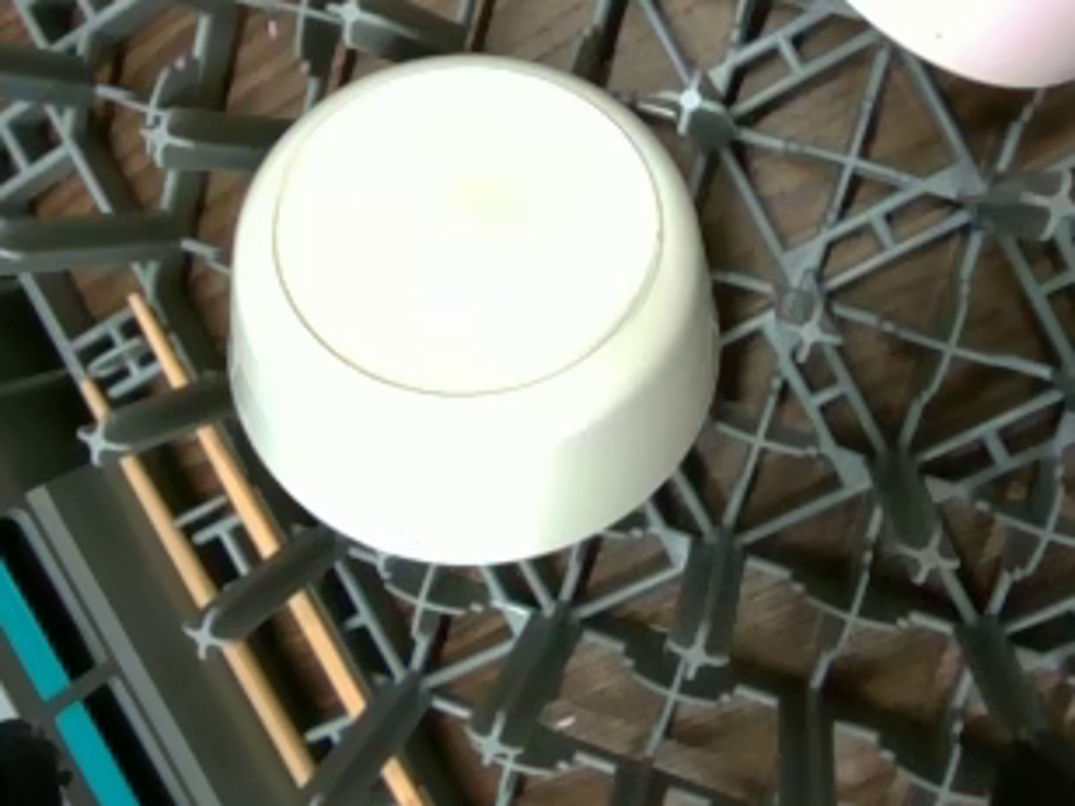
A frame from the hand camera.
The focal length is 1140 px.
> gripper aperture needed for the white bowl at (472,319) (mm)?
99 mm
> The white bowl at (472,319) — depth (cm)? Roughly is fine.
23 cm
